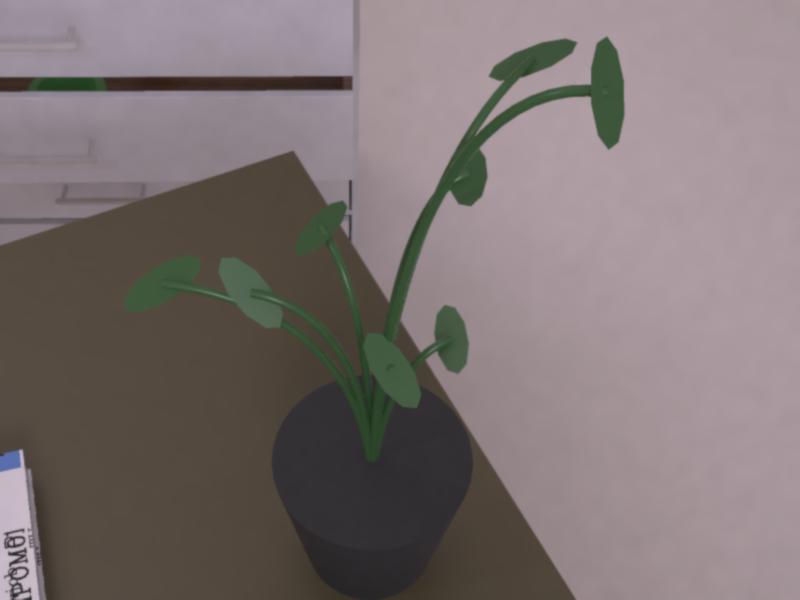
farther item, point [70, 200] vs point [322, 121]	point [70, 200]
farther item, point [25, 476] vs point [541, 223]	point [541, 223]
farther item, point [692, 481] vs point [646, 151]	point [646, 151]
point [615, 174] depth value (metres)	2.15
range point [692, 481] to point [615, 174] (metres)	0.64
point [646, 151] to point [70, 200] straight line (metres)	1.06
